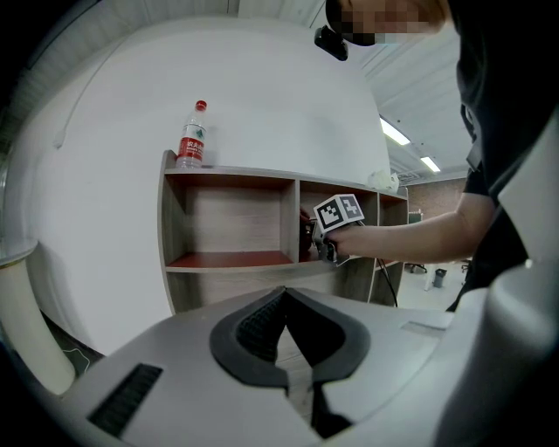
Identify whichever of point (182, 251) and point (172, 158) lies farther from the camera.
Options: point (182, 251) | point (172, 158)
point (182, 251)
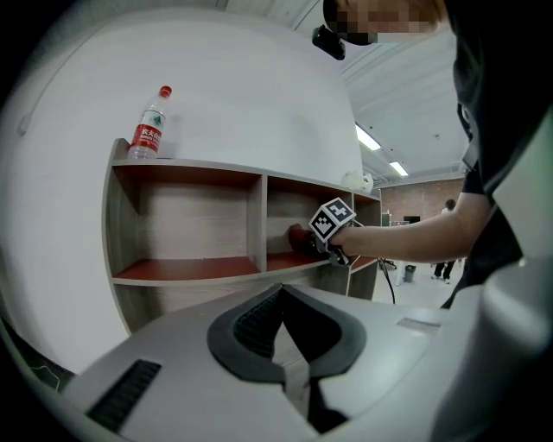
Identify whichever of point (213, 174) and point (291, 229) lies farther from the camera.
Options: point (291, 229) | point (213, 174)
point (291, 229)
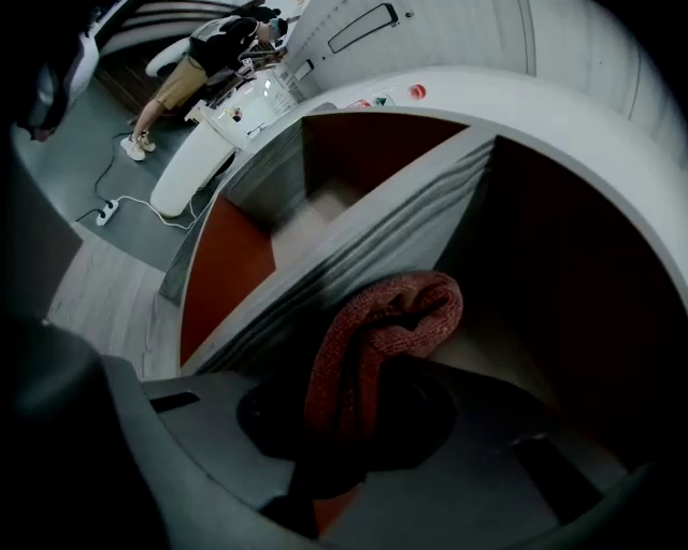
Identify whichever of point (363, 263) and point (270, 162) lies farther from the camera.
Options: point (363, 263) | point (270, 162)
point (270, 162)
